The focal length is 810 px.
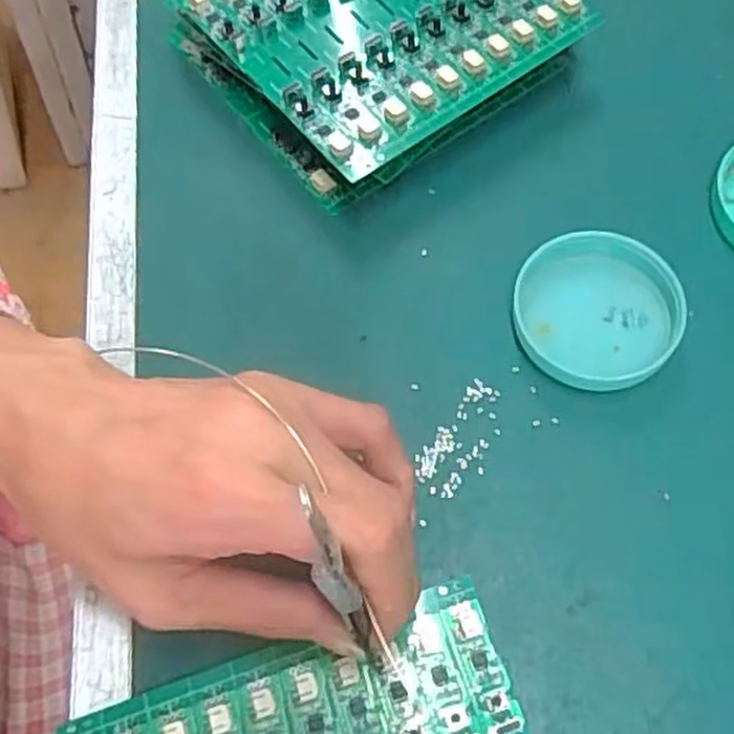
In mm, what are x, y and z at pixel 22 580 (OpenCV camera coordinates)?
(-172, 107, 423)

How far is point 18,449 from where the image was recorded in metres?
0.24

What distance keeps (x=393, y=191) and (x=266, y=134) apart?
0.07 m

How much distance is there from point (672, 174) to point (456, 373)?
133 millimetres

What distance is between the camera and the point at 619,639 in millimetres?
270

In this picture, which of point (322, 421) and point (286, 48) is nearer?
point (322, 421)

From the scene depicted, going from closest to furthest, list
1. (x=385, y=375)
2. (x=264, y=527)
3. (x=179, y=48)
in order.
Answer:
(x=264, y=527)
(x=385, y=375)
(x=179, y=48)

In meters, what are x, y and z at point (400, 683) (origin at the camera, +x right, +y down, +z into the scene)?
(0.011, 0.102, 0.267)

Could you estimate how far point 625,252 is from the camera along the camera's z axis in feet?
1.05

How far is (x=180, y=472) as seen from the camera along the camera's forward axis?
21.8cm

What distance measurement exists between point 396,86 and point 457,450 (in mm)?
153

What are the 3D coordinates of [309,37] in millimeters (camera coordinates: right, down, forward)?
(-25, -144, 353)

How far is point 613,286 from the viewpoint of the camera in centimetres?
32.2

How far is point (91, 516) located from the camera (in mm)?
229

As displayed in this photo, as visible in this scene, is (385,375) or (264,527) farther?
(385,375)

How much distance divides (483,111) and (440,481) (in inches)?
6.93

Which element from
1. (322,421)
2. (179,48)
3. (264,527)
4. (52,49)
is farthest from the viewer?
(52,49)

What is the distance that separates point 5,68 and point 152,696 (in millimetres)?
1137

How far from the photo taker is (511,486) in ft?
0.97

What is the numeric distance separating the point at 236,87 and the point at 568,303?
0.609ft

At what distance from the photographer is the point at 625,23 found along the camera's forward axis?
0.39 metres

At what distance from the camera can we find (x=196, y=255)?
0.35 meters

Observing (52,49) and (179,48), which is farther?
(52,49)
